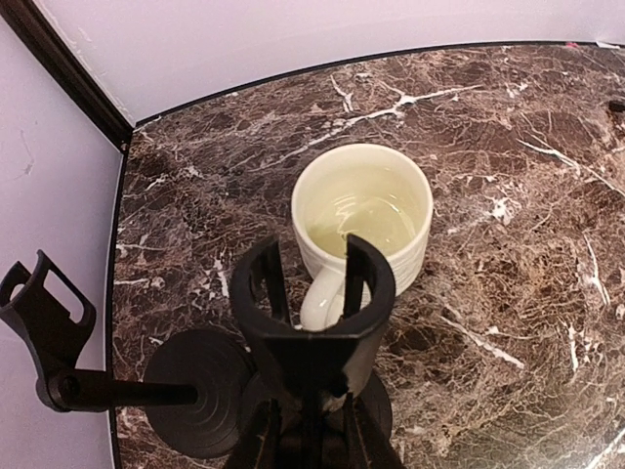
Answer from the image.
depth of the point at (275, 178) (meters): 0.33
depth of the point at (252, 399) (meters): 0.23
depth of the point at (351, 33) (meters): 0.38
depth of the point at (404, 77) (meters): 0.36
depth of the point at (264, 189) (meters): 0.33
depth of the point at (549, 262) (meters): 0.24
